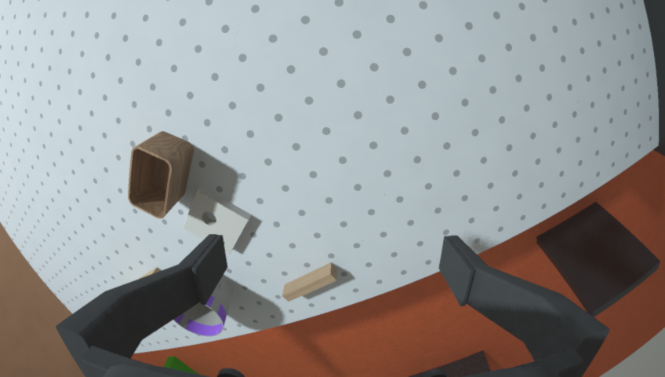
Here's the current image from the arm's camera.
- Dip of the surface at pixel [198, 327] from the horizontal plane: 86 deg
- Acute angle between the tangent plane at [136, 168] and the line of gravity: 0 deg
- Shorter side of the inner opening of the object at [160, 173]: 1.6 inches
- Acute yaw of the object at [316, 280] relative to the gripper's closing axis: 34 deg
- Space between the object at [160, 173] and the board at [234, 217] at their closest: 0.5 inches
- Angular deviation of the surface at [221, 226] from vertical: 90 deg
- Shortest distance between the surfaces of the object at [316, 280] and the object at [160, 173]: 6.1 inches
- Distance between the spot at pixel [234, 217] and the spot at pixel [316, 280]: 4.3 inches
